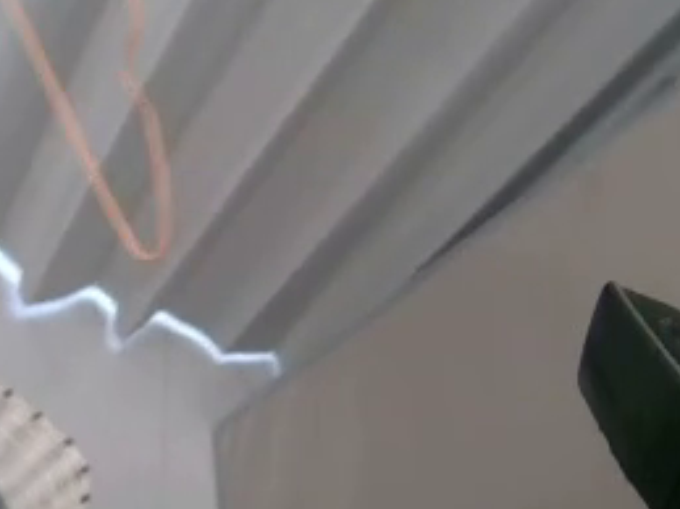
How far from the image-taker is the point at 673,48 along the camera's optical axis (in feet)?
4.37

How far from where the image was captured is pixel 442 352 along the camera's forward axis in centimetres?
128.0

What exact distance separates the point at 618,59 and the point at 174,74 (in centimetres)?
64.2

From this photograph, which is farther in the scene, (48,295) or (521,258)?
(48,295)

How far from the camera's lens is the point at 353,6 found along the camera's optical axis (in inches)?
47.55

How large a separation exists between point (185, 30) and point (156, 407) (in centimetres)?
69.2

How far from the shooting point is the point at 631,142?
1.20 meters

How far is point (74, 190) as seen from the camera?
1383mm

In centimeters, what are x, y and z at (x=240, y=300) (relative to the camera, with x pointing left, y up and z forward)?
(19.8, -8.9, 163.8)

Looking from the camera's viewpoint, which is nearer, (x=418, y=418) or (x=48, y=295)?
(x=418, y=418)

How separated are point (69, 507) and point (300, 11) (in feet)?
2.42

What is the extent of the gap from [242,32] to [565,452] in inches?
28.09

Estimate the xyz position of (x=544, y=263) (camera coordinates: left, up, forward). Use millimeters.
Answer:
(-269, -15, 1204)

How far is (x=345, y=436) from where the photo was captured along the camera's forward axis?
136.6 cm

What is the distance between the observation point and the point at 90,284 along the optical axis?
1578 millimetres

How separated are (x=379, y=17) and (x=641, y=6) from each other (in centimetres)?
36.2

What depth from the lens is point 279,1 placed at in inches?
47.04

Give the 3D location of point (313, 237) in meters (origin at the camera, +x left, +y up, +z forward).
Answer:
(0.052, 0.028, 1.508)

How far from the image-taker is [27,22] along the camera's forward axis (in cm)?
116.0

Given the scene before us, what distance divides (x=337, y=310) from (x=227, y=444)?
1.088 ft

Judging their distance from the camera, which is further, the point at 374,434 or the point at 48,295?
the point at 48,295
